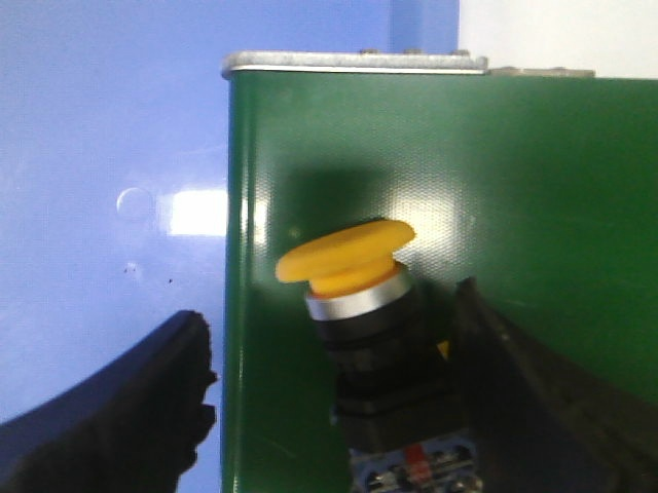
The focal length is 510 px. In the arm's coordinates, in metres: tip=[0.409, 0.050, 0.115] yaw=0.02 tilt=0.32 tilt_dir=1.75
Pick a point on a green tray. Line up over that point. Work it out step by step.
Green tray: pixel (521, 179)
Where the gripper would land: (329, 354)
Offset right in the picture ≈ 0.053 m
Offset up in the picture ≈ 0.047 m
Picture right, in the arm's axes = (cos(yaw), sin(yaw)) = (cos(0.02), sin(0.02)) = (1.000, 0.020)
Picture up, in the arm's axes = (-sin(yaw), cos(yaw)) = (-0.020, 1.000)
Move = offset right × picture right + offset up × picture up = 0.053 × (1.000, 0.020) + 0.047 × (-0.020, 1.000) = (0.052, 0.048) m
Target = tip + move = (0.409, 0.050) + (0.052, 0.048) = (0.461, 0.098) m
Distance to move = √(0.052² + 0.048²) = 0.071 m
Lined up to begin with (within 0.02 m)? 0.071 ≥ 0.02, so no
